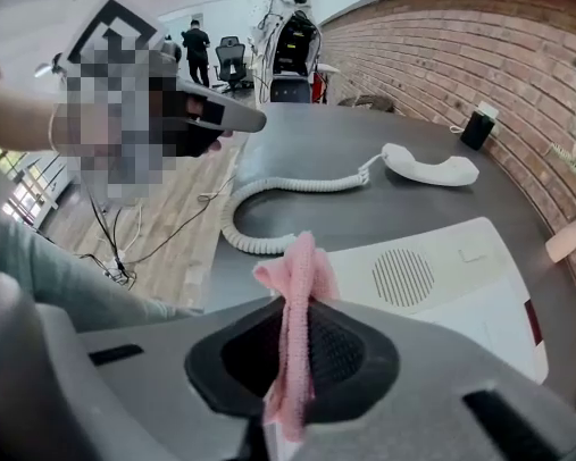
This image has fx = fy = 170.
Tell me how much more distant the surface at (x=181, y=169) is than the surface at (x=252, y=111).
51.3 inches
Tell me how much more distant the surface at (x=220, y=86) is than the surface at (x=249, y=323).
110.7 inches
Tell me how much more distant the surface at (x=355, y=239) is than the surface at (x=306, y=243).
2.6 inches
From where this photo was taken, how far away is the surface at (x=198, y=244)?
41.0 inches
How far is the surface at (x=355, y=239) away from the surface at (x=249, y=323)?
5.6 inches
